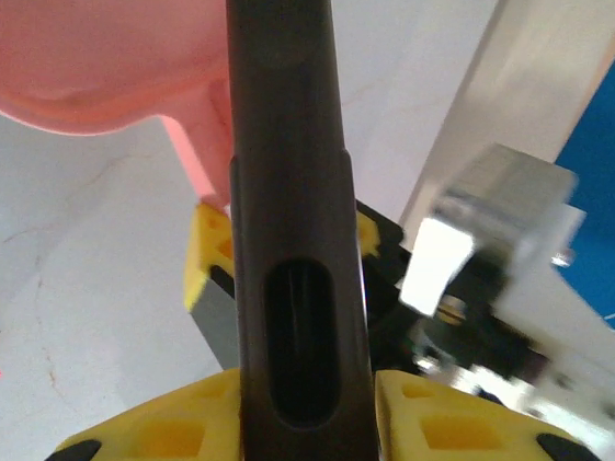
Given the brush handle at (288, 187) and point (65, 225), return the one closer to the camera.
brush handle at (288, 187)

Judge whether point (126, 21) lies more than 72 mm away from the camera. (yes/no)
Yes

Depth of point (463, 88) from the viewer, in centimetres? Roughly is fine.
53

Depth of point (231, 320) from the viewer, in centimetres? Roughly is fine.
15

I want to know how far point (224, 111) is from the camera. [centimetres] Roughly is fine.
17

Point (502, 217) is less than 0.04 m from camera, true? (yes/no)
No

